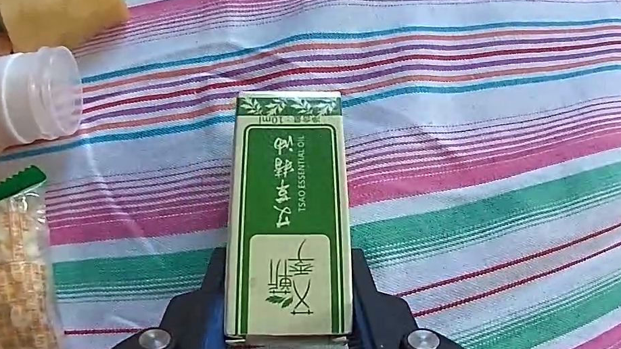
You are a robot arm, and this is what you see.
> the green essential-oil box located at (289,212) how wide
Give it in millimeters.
29 mm
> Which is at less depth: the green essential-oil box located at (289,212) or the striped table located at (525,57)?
The green essential-oil box is closer to the camera.
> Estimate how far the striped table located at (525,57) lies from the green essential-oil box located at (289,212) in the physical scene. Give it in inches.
The distance is about 5.2 in.
